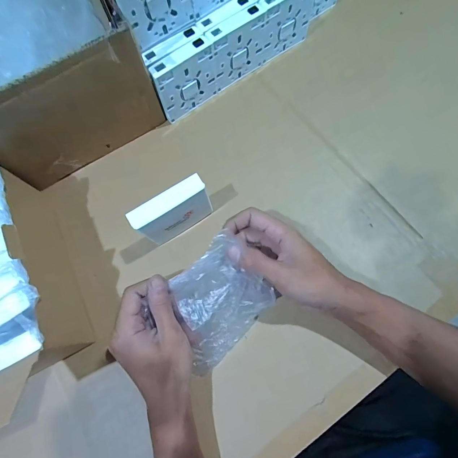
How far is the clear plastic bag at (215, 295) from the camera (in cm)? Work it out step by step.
Edge pixels: (193, 366), (274, 290)
Physical size ≈ 11.8 cm
Apparent size = √((274 - 193)² + (366 - 290)²) = 111 px
Focal length ≈ 290 px
Distance from the camera = focal length × physical size / apparent size = 290 × 11.8 / 111 = 30.8 cm
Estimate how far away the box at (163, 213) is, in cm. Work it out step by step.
Edge pixels: (131, 227), (204, 184)
Physical size ≈ 10.0 cm
Apparent size = √((204 - 131)² + (227 - 184)²) = 85 px
Distance from the camera = focal length × physical size / apparent size = 290 × 10.0 / 85 = 34.1 cm
